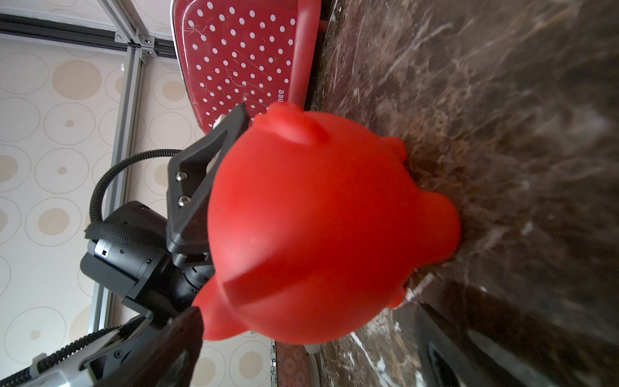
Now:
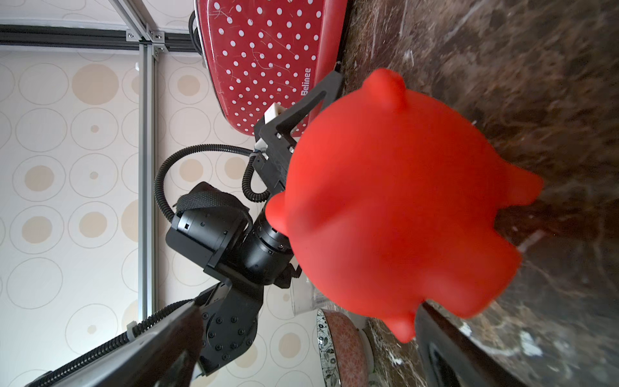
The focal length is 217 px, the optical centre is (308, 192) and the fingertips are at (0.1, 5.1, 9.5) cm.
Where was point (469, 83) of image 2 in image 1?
[392, 127]
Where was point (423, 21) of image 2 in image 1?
[366, 64]
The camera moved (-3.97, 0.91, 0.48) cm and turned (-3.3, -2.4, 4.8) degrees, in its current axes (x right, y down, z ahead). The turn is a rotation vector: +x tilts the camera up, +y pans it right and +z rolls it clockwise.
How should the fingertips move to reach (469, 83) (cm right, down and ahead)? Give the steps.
Match in image 1: (392, 127)
Lens distortion: small
Without the rotation = (392, 127) rotated by (3.3, 2.4, -4.8) degrees = (398, 104)
Disparity in x = 398 - 469 = -71 px
Pixels from centre = 398 - 308 = 90 px
Depth = (focal length * move right - pixels from centre * move ahead) / disparity = (217 * (-3.97) - 90 * 0.48) / (-71) = (-861.49 - 43.2) / (-71) = -904.69 / (-71) = 12.7 cm
Right of the camera: about 9.5 cm
Down from the camera: about -6.0 cm
Offset = (right, down, depth) - fingertips = (9.5, -6.0, 12.7) - (0.1, 5.1, 9.5) = (9.4, -11.1, 3.2) cm
If I closed now, would that point be between the fingertips? no
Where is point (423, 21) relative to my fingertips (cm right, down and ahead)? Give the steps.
Match in image 1: (366, 64)
Lens distortion: small
Without the rotation = (366, 64) rotated by (3.3, 2.4, -4.8) degrees = (366, 40)
Disparity in x = 366 - 423 = -57 px
Pixels from centre = 366 - 308 = 58 px
Depth = (focal length * move right - pixels from centre * move ahead) / disparity = (217 * (-3.97) - 58 * 0.48) / (-57) = (-861.49 - 27.84) / (-57) = -889.33 / (-57) = 15.6 cm
Right of the camera: about 8.3 cm
Down from the camera: about -11.5 cm
Offset = (right, down, depth) - fingertips = (8.3, -11.5, 15.6) - (0.1, 5.1, 9.5) = (8.2, -16.6, 6.1) cm
If I closed now, would that point be between the fingertips? no
